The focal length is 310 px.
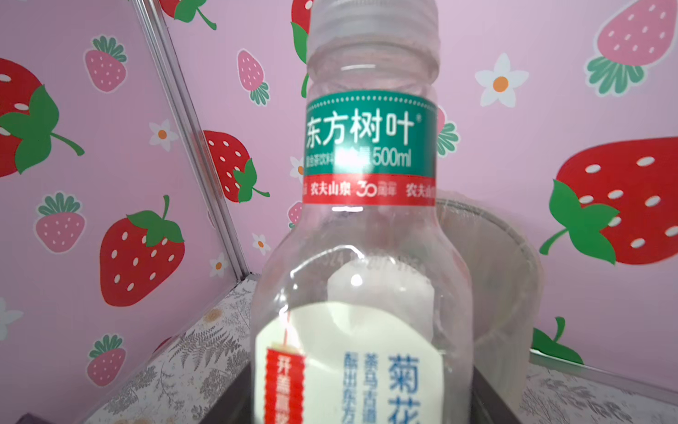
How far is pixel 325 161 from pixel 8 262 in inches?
27.05

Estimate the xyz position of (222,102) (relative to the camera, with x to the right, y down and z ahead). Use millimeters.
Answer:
(-245, -219, 668)

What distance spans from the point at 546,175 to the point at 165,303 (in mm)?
796

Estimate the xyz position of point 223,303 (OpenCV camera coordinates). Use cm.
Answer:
(-27.8, 20.7, 77.9)

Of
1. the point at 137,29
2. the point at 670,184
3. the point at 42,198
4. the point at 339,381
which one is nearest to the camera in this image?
the point at 339,381

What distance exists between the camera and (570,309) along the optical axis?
1.515 feet

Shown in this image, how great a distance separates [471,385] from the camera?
0.254ft

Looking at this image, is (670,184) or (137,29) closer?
(670,184)

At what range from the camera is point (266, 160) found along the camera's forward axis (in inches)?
26.73

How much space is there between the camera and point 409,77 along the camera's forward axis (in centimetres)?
7.6

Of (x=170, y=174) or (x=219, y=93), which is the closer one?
(x=219, y=93)

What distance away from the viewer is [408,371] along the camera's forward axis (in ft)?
0.203

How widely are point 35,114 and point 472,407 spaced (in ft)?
2.352

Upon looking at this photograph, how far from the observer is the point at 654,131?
325 mm

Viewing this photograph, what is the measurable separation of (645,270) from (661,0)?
30.4cm

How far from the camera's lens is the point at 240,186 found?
2.493ft

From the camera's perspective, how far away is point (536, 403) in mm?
439

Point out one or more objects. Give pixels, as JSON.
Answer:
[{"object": "clear bottle", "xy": [367, 267]}]
